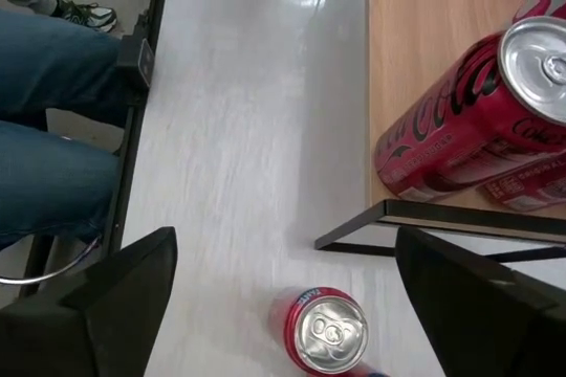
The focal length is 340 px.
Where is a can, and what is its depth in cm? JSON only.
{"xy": [502, 115], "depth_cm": 14.8}
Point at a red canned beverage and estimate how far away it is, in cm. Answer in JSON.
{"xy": [553, 182], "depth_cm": 20.2}
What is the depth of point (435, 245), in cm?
8.6
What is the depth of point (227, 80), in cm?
43.5
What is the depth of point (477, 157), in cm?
17.3
